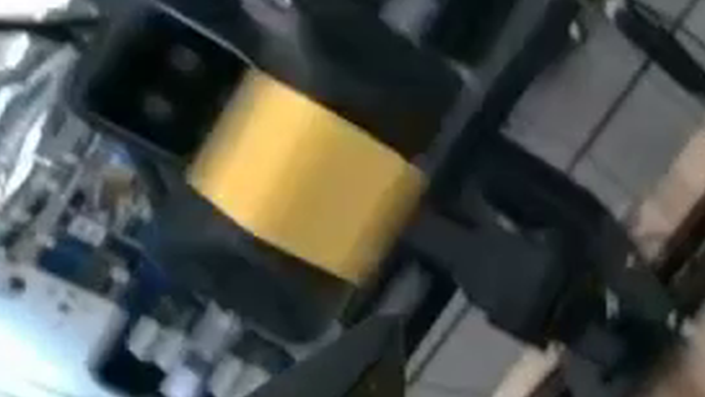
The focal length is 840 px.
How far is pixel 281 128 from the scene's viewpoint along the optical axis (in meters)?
0.190

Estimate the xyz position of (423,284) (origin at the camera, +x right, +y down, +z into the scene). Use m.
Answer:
(0.099, 0.115, 1.127)

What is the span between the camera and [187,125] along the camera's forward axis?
298 millimetres

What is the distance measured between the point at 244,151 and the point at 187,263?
8.8cm

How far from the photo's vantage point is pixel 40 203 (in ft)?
14.397

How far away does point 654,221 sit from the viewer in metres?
0.766

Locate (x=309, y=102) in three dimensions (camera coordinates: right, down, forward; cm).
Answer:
(-0.8, -2.1, 19.1)

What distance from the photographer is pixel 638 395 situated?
0.668m

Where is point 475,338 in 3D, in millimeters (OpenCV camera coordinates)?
(164, 184, 1088)

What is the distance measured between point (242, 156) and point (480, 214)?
1.558ft

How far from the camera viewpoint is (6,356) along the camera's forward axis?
3925 mm

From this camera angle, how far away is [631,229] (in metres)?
0.793

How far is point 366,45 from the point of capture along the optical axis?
0.796ft

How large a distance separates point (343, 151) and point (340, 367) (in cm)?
10.5

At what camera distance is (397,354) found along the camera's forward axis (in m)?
0.099
